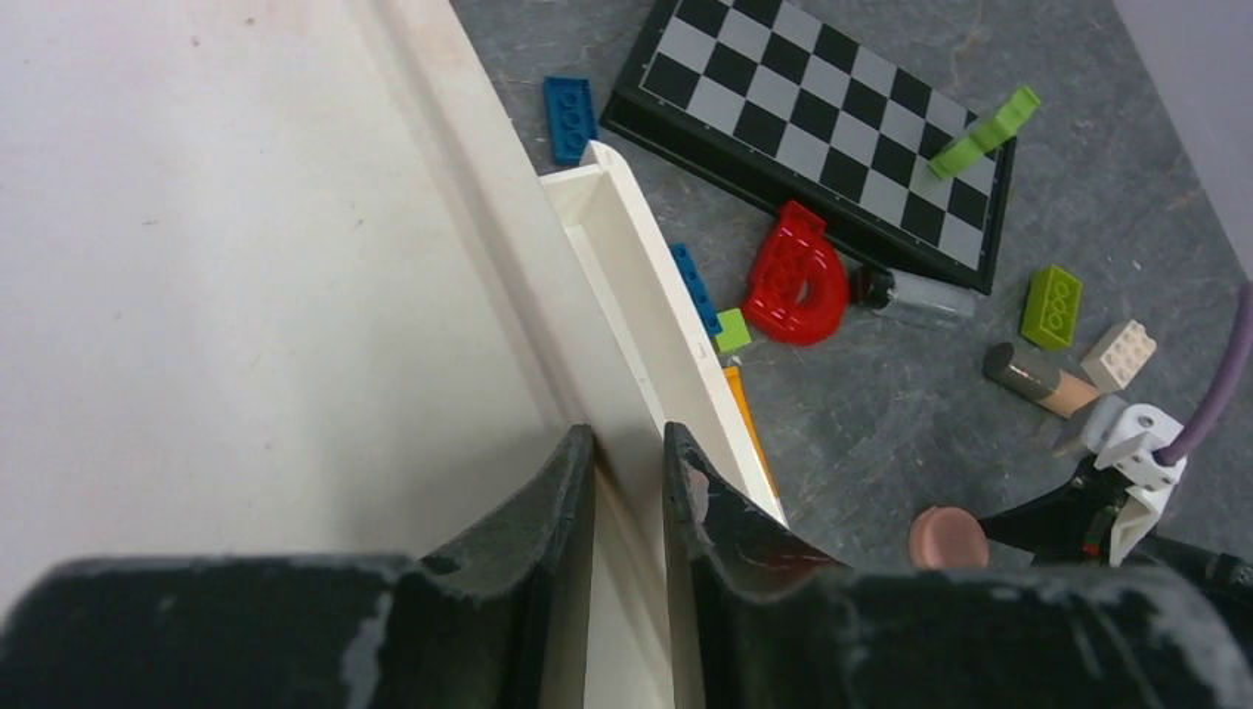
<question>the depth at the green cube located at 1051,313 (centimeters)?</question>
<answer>51.3</answer>
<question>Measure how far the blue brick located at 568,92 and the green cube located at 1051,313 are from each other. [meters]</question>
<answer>0.418</answer>
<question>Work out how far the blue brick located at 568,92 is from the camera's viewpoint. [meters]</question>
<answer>0.442</answer>
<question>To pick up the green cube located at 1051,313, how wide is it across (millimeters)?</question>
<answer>42</answer>
